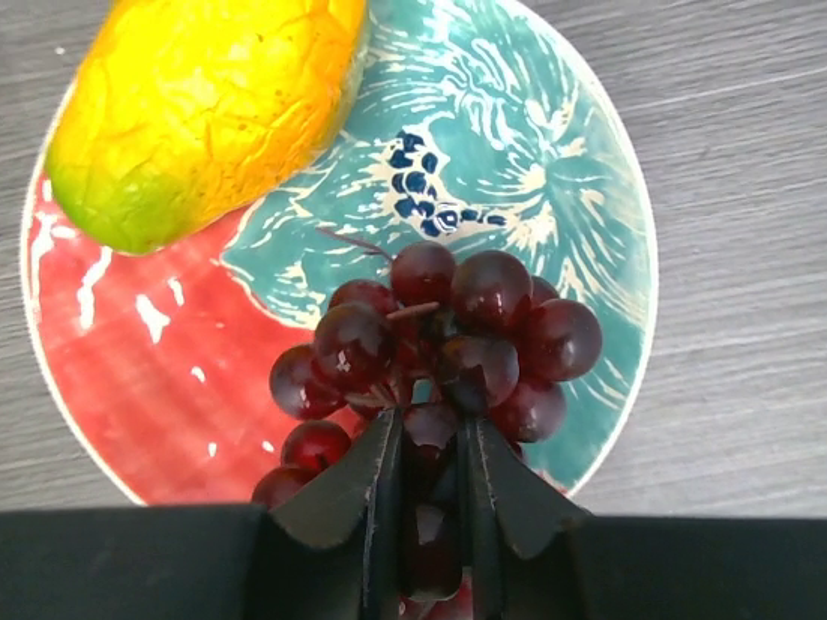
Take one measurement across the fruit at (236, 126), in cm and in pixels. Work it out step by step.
Actual size ≈ 7.6 cm
Opposite edges: (57, 126), (339, 126)
Size in pixels = 339 - 57 = 282 px
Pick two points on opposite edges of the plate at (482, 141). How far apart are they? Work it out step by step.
Actual size ≈ 21.3 cm
Opposite edges: (21, 258), (654, 241)
Size in pixels = √((654 - 21)² + (258 - 241)²) = 633 px
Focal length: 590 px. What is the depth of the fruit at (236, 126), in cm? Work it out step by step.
Depth = focal length · actual size / size in pixels = 590 · 7.6 / 282 = 15.9 cm
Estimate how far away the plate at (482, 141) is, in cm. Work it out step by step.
Depth = focal length · actual size / size in pixels = 590 · 21.3 / 633 = 19.9 cm
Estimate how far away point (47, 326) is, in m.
0.205
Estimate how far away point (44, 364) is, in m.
0.205
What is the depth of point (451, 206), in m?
0.205
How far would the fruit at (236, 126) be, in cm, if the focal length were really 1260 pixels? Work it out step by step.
Depth = focal length · actual size / size in pixels = 1260 · 7.6 / 282 = 34.0 cm
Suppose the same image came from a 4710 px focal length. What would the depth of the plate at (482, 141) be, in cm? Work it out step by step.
Depth = focal length · actual size / size in pixels = 4710 · 21.3 / 633 = 158.5 cm
